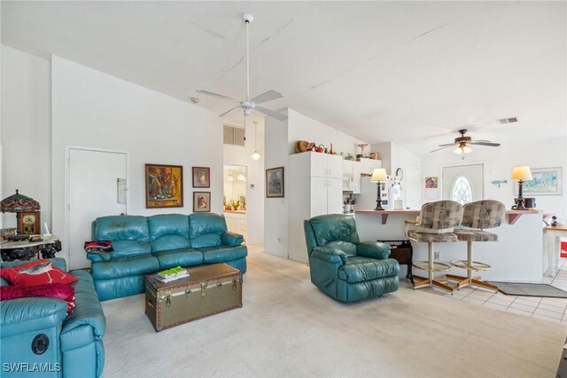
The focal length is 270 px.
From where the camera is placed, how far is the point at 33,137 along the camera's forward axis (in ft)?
13.9

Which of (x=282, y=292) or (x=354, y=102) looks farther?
(x=354, y=102)

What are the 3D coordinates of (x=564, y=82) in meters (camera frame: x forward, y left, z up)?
(3.58, -3.74, 1.41)

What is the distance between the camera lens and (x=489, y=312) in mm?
2959

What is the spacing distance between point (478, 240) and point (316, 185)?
8.65 feet

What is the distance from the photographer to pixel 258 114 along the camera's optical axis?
5.98 metres

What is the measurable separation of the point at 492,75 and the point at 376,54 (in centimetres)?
163

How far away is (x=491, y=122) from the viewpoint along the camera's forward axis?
506cm

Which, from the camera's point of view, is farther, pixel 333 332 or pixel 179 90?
pixel 179 90

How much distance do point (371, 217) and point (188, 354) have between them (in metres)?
3.29

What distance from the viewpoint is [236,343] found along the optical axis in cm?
235

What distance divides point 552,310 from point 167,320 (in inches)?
166

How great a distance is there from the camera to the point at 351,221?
4.07m

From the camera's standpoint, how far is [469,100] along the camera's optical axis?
14.1 ft

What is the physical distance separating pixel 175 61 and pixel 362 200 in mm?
4935

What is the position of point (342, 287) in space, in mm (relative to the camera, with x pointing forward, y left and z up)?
(3137, -687, -1141)

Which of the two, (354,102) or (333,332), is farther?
(354,102)

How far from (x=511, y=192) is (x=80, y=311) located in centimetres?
815

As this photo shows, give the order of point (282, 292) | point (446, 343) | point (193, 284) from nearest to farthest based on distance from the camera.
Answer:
point (446, 343) → point (193, 284) → point (282, 292)

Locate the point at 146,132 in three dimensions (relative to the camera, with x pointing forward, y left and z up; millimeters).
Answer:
(5129, 2609, 1072)

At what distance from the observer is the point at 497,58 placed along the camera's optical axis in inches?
127

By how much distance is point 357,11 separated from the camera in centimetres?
270

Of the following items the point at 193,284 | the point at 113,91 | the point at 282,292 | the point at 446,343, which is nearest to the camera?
the point at 446,343
